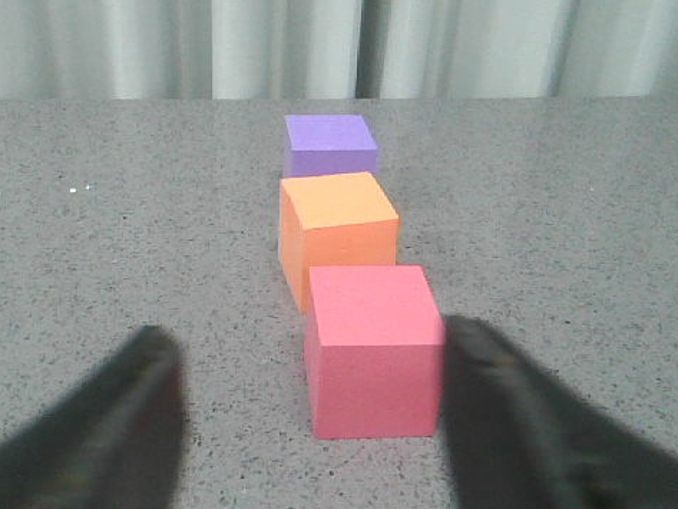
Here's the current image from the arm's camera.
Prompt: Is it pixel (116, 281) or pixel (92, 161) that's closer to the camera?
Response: pixel (116, 281)

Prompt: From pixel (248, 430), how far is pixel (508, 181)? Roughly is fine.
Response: 13 inches

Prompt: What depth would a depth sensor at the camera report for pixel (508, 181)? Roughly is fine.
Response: 23 inches

